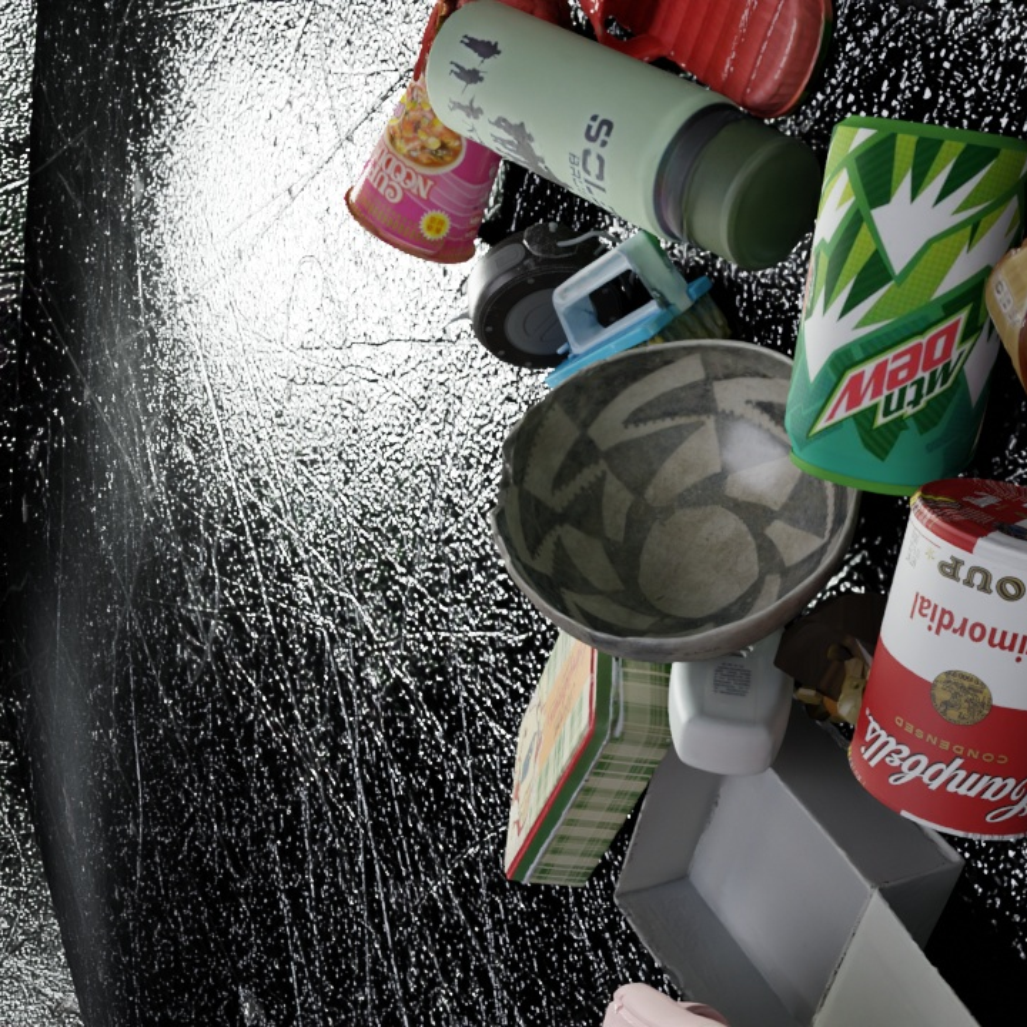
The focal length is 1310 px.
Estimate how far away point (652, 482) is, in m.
0.601
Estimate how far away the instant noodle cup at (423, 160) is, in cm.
88.7
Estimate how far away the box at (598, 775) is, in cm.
74.9
